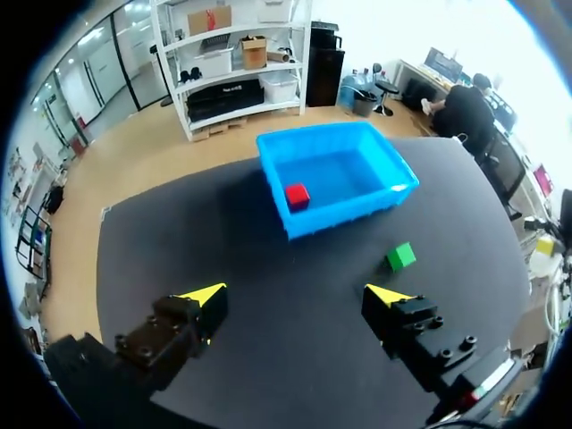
Under 20 centimetres from the camera, the red cube near (297, 196)? Write 1 for yes and 0 for no. -> 0
Of the two, the surface at (382, 165) and the surface at (344, 311), which one is farther back? -> the surface at (382, 165)
I'm trying to figure out if the surface at (155, 205) or the surface at (177, 127) is closer to the camera. Which? -> the surface at (155, 205)
